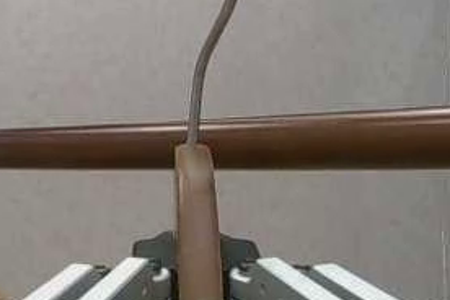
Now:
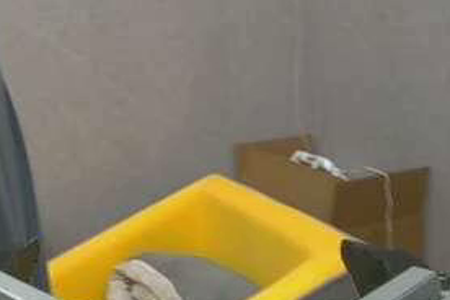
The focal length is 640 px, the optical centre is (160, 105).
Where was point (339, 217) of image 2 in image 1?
out of view
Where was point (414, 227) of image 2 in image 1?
out of view
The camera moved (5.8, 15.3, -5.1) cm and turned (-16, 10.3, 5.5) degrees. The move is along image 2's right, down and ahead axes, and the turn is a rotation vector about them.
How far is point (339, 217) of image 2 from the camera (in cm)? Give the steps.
Same point in image 1: out of view, so can't triangulate
Depth ≈ 166.5 cm
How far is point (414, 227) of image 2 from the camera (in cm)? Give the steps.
Same point in image 1: out of view, so can't triangulate
Depth ≈ 173.6 cm
